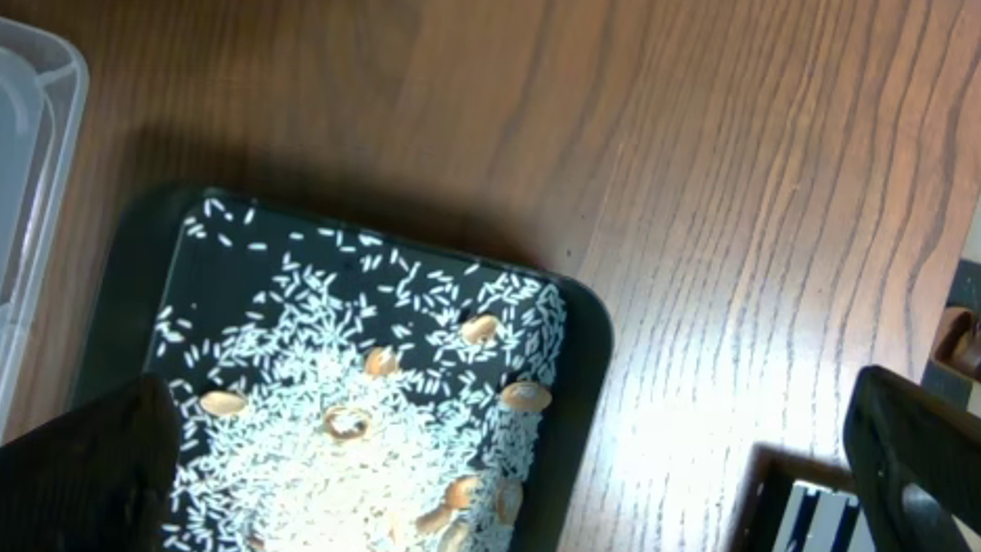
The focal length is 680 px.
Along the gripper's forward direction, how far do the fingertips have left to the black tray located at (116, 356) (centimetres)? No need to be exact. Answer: Estimated 15 centimetres.
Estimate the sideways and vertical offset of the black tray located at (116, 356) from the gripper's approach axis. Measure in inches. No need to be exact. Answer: To line the gripper up with the black tray located at (116, 356) in its own frame, it should move 6 inches to the left and 4 inches down.
